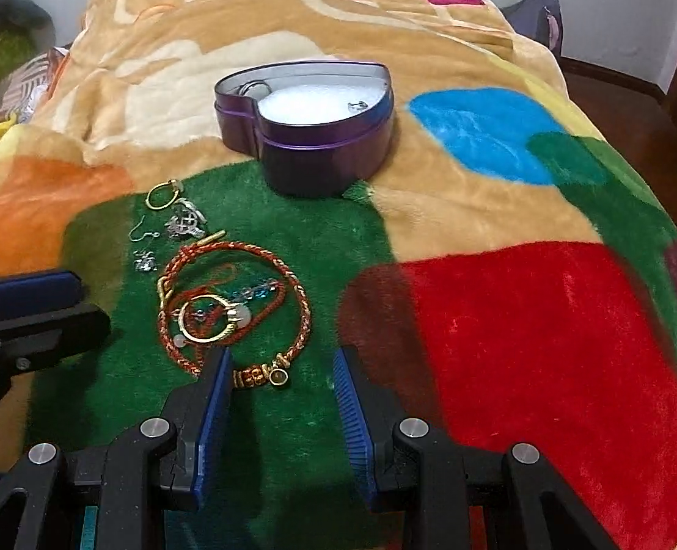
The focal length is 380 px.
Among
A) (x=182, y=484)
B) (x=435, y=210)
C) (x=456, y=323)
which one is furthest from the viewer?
(x=435, y=210)

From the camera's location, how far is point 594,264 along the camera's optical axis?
0.456 ft

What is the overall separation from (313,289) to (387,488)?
0.085 metres

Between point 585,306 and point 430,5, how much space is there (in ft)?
1.952

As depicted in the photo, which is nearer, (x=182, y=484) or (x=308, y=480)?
(x=182, y=484)

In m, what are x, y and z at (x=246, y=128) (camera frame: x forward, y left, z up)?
(0.179, 0.045, 0.075)

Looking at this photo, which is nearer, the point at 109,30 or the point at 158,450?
the point at 158,450

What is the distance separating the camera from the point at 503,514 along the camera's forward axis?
0.064m

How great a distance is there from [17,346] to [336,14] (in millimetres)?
350

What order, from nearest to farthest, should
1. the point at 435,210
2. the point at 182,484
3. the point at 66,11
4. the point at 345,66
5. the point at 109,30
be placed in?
the point at 182,484
the point at 435,210
the point at 345,66
the point at 109,30
the point at 66,11

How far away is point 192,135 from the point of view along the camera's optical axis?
0.207 m

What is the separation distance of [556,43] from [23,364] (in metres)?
1.526

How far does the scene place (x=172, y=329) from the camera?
13.1cm

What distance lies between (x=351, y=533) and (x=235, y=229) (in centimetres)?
12.9

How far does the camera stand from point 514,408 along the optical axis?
111 millimetres

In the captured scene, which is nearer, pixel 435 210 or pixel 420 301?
pixel 420 301

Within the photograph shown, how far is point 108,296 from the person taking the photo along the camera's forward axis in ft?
0.454

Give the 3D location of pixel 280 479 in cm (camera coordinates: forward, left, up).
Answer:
(10.1, 1.5, -6.2)

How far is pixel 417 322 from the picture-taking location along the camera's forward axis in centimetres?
13.1

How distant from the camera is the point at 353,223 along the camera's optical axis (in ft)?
0.525

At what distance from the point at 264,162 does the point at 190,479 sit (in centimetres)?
14.1

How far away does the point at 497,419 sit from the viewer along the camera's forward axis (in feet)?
0.361

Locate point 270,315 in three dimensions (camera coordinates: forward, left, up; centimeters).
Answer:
(13.4, 2.4, -1.5)
